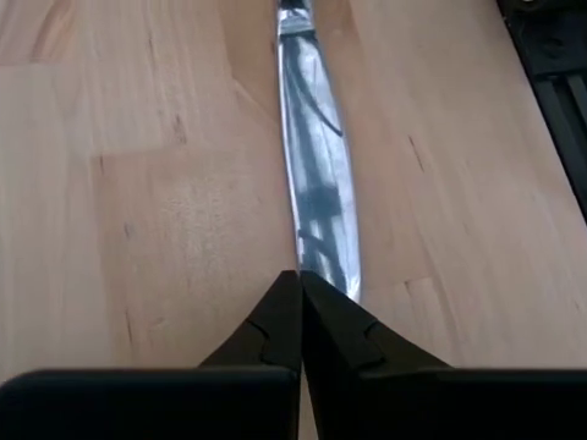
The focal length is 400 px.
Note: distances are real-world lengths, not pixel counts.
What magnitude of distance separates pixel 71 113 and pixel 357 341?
0.101 m

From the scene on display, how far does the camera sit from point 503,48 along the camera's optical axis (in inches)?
5.72

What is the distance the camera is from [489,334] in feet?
0.391

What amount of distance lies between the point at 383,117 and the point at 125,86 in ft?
0.264

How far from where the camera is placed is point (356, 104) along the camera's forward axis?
0.421 ft

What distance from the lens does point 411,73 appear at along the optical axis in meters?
0.135

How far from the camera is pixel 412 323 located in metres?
0.116

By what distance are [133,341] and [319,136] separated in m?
0.079

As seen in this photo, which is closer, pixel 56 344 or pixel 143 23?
pixel 56 344

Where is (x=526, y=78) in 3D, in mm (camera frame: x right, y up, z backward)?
(81, 49, -144)

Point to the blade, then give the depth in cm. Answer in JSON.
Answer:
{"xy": [340, 275], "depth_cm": 11.2}

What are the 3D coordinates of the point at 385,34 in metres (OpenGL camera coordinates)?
(0.031, 0.063, -0.137)

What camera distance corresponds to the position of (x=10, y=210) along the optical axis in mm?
101

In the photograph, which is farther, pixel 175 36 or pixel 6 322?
pixel 175 36

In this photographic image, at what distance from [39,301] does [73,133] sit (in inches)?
1.87

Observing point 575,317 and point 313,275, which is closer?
point 313,275

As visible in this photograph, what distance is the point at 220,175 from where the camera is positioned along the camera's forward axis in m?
0.115

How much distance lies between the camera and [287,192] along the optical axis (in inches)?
4.65
